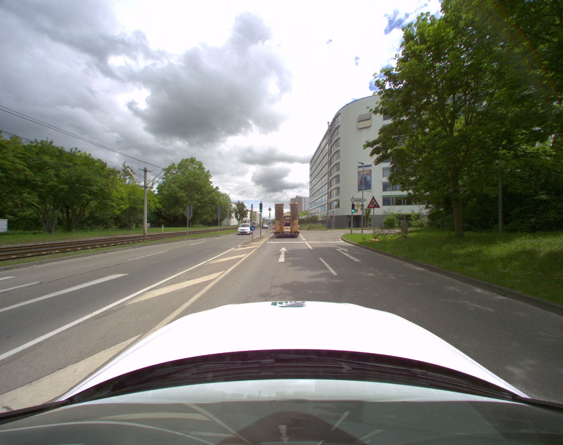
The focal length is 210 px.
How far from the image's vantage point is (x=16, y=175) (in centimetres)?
1565

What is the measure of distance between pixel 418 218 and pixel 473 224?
23.5 metres

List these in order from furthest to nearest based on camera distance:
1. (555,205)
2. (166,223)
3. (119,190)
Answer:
(166,223)
(119,190)
(555,205)

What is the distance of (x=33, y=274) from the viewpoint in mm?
6499

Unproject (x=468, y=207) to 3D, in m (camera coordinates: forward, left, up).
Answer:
(18.17, -15.78, 1.17)

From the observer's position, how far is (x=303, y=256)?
962 centimetres

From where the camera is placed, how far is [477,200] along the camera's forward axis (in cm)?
1763

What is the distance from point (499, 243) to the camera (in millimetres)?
7359

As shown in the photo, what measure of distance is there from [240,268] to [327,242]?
393 inches

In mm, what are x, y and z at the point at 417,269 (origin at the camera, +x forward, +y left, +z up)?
(6794, -4247, -1521)

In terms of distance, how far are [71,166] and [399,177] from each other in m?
26.7

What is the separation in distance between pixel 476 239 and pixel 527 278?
455 cm

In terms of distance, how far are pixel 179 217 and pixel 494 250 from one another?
55.1 meters

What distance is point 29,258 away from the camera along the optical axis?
29.2ft

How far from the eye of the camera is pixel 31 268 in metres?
7.40

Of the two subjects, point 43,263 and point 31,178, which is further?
point 31,178

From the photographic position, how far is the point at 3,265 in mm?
7374

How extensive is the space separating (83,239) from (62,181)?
516cm

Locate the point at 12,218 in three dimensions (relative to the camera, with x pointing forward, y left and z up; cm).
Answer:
(3114, 4035, 43)

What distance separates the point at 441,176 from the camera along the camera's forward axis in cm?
939

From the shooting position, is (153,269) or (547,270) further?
(153,269)

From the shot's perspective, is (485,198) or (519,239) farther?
(485,198)

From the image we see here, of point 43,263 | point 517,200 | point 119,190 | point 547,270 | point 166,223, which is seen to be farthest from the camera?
point 166,223
